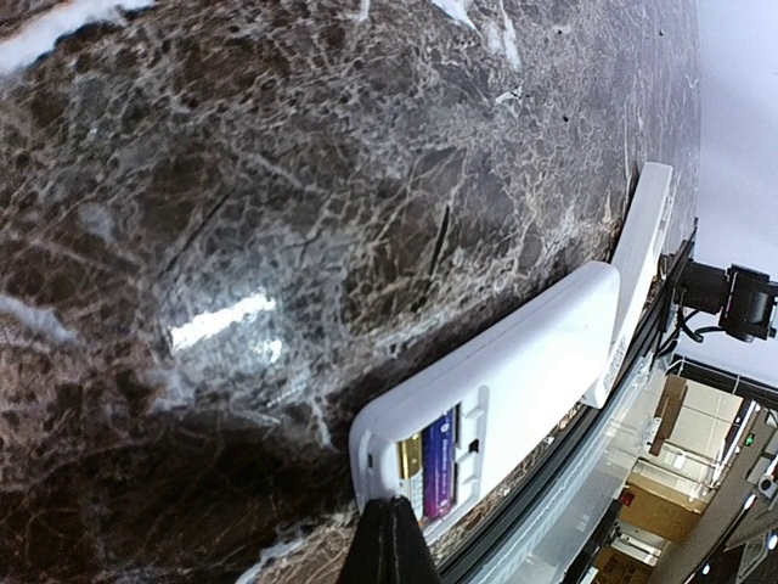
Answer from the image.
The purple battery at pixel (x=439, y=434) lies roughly 24 mm from the fingertips.
